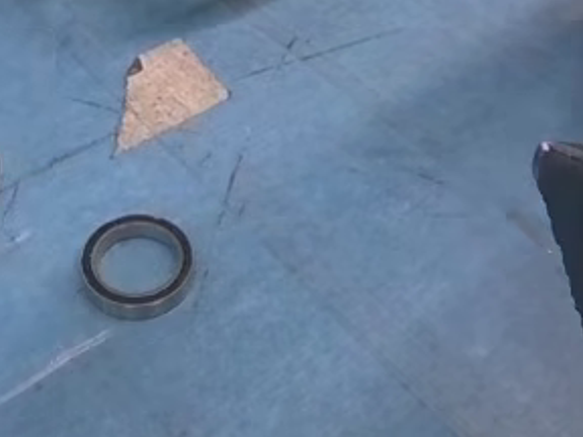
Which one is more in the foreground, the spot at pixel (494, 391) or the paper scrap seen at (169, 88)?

The spot at pixel (494, 391) sits closer.

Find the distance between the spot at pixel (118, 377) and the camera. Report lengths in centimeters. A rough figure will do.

About 13 centimeters.

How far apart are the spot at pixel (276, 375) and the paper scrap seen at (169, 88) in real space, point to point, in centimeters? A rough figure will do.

About 7 centimeters, straight-line.

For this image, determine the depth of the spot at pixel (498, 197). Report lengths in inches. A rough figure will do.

6 inches.

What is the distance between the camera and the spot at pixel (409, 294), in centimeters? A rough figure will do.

Depth: 14 centimeters.

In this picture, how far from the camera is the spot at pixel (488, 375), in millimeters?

That's 131 millimeters.

